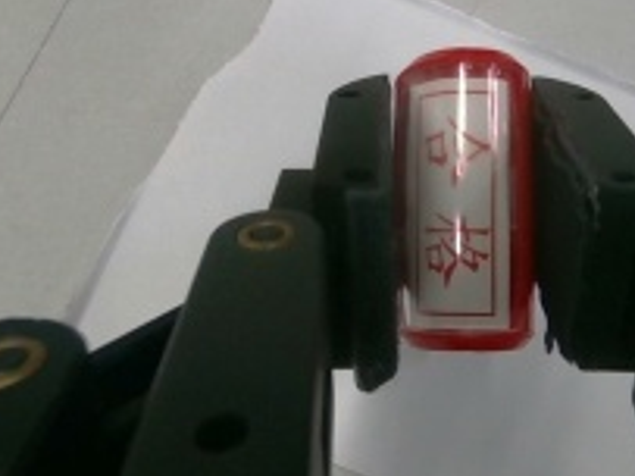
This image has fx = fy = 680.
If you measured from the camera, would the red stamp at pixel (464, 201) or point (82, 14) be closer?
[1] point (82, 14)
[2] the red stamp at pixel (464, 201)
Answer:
[2] the red stamp at pixel (464, 201)
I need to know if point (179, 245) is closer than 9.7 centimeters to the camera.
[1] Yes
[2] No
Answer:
[2] No
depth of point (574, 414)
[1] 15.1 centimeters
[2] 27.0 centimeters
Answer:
[1] 15.1 centimeters
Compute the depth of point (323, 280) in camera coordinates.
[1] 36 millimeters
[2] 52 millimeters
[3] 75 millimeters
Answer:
[3] 75 millimeters
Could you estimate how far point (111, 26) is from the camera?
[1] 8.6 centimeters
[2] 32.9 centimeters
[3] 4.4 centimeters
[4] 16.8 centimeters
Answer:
[4] 16.8 centimeters
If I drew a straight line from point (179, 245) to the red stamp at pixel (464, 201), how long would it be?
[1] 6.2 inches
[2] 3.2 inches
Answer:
[2] 3.2 inches
